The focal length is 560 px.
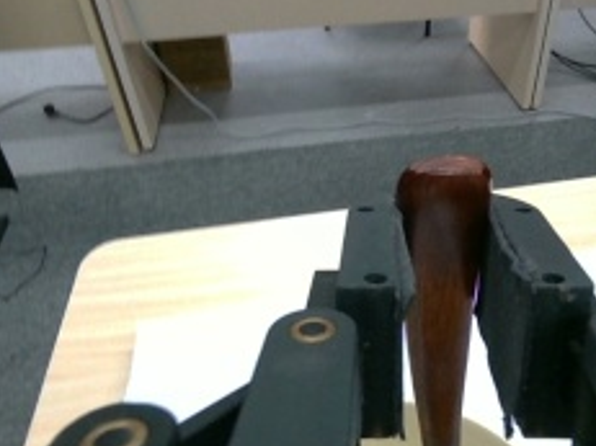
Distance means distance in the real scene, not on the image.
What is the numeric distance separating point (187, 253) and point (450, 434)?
0.327m

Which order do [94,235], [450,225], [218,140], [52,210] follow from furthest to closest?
[218,140], [52,210], [94,235], [450,225]

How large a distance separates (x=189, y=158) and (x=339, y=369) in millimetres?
1641

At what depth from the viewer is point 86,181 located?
5.300ft

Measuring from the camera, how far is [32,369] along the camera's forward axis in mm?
1157

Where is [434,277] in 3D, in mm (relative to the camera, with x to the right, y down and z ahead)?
(24, 10, 96)

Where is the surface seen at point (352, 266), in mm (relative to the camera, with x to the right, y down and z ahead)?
(8, 6, 81)

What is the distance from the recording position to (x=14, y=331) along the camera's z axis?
1236 millimetres

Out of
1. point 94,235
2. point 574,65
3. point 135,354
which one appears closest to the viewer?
point 135,354

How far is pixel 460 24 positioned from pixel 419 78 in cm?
52.4

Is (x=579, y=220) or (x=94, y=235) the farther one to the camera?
(x=94, y=235)

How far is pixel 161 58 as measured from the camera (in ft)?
6.171

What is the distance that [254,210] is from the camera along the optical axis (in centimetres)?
145.4

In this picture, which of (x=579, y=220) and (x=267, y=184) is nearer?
(x=579, y=220)

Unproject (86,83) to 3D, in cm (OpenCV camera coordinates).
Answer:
(-72.0, -48.6, 206.8)

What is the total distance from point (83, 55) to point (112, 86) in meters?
0.802

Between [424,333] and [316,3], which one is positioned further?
[316,3]

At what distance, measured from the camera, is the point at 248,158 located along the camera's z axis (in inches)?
64.53

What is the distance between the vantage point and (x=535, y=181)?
1.430 meters

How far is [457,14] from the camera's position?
150.3cm

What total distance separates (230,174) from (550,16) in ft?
3.350

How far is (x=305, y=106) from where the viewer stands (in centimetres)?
184.1

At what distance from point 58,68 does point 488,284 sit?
7.678 feet
